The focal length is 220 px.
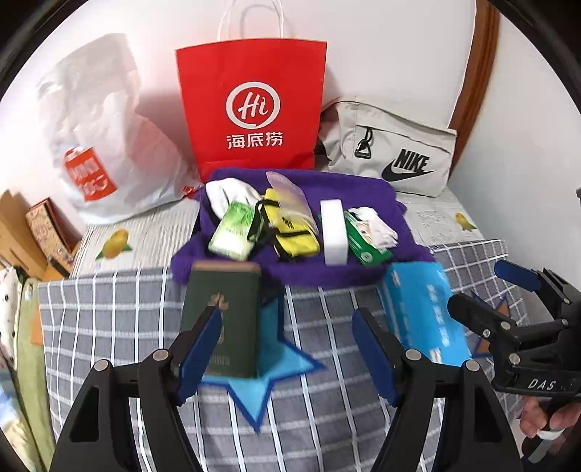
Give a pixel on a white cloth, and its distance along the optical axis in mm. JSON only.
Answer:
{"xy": [229, 192], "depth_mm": 318}

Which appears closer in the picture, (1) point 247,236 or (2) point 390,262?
(1) point 247,236

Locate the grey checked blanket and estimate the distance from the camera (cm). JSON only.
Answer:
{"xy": [109, 327], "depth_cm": 22.7}

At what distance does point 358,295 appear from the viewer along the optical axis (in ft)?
0.953

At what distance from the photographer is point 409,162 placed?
1.246 ft

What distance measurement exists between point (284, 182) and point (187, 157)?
0.207 meters

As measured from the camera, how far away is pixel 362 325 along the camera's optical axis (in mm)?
102

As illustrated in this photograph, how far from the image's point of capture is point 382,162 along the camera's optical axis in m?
0.382

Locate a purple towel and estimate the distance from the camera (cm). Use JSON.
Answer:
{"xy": [363, 192], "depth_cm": 40.2}

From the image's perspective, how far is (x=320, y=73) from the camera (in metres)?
0.264

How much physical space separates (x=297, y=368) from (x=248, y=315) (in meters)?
0.091

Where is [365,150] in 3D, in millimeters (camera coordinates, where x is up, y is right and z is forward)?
(196, 150, 378)

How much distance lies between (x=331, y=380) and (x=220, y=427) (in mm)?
138

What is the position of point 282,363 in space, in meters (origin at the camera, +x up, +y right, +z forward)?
(-0.127, -0.005, 0.234)

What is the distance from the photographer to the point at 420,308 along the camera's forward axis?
0.724 feet

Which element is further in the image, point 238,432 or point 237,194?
point 237,194

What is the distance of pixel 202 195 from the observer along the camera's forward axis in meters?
0.314

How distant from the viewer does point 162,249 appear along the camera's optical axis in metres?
0.315

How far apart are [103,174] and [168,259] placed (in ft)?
0.569

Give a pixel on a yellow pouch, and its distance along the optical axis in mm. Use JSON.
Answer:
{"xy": [291, 229], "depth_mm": 302}

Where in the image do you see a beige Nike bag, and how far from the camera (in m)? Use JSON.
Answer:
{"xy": [392, 153], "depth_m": 0.371}

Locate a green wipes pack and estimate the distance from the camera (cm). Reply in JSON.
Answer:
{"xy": [363, 243], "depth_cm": 32.9}

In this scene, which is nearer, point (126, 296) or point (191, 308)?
point (191, 308)
